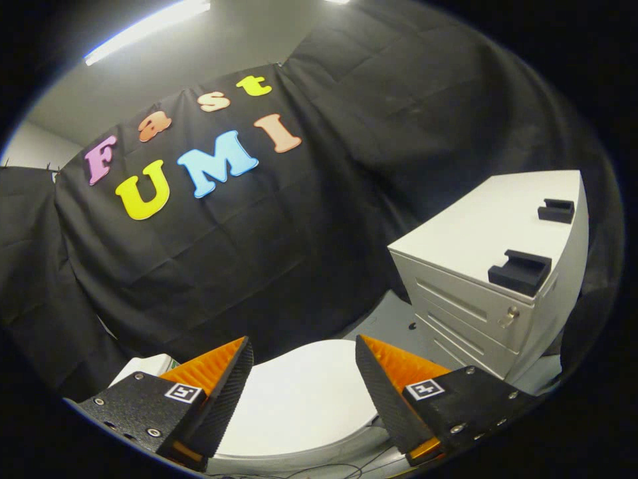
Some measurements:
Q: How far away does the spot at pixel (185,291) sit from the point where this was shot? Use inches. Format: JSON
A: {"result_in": 33.4}
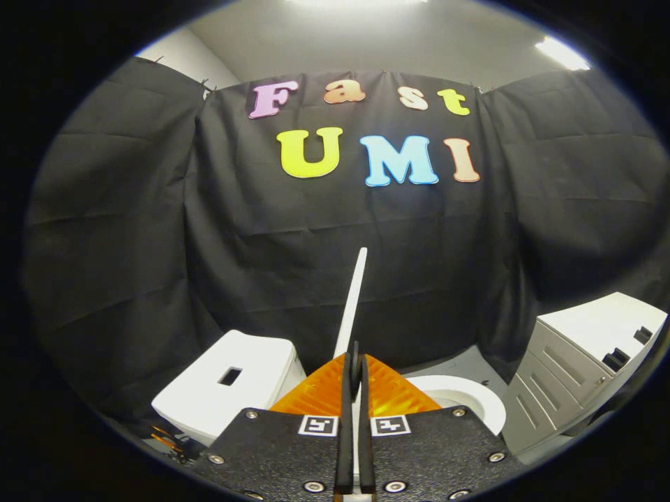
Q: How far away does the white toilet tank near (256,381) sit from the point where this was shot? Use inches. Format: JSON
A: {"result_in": 12.4}
